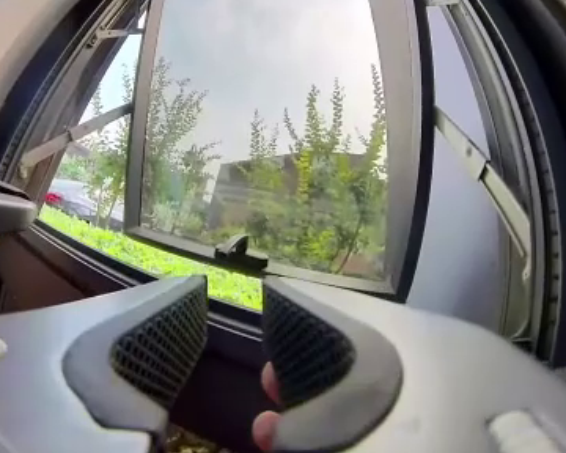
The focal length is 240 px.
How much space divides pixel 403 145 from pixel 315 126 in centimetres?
18.1

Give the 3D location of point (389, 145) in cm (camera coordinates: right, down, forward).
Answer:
(21.7, -15.0, 45.2)

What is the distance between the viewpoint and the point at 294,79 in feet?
1.452

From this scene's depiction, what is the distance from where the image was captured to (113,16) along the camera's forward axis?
0.317 metres

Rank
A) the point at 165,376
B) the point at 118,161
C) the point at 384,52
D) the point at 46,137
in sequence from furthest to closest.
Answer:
the point at 118,161, the point at 384,52, the point at 46,137, the point at 165,376

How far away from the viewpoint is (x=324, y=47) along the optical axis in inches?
16.31

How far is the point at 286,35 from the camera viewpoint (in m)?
0.415

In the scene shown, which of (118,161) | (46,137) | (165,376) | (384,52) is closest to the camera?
(165,376)

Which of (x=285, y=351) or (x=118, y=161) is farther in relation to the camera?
(x=118, y=161)

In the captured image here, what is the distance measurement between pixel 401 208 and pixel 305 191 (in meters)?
0.194

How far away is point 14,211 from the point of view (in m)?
0.115

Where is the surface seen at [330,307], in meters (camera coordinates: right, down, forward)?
(0.016, 0.027, 0.083)

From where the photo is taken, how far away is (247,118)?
48.1cm

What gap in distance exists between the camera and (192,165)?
532mm

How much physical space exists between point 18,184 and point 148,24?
0.520 metres

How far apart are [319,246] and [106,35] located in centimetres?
68.9

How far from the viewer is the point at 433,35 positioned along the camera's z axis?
330 mm

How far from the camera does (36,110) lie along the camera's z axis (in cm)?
24.2

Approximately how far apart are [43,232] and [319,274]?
47.4cm

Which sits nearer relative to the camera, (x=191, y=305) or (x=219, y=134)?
(x=191, y=305)

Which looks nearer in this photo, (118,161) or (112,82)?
(112,82)

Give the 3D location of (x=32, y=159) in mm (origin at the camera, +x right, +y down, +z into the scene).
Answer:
(-452, -92, 277)

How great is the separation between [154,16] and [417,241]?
0.828 metres
